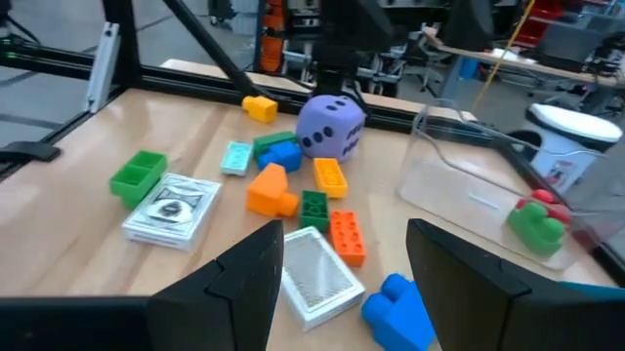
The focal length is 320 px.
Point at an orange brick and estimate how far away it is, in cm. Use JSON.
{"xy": [346, 237], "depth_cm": 33.8}
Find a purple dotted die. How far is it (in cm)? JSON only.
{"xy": [330, 118], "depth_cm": 44.2}
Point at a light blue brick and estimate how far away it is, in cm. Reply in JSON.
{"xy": [235, 162], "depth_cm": 42.7}
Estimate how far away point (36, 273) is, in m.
0.266
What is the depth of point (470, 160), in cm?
58.0
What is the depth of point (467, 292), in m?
0.070
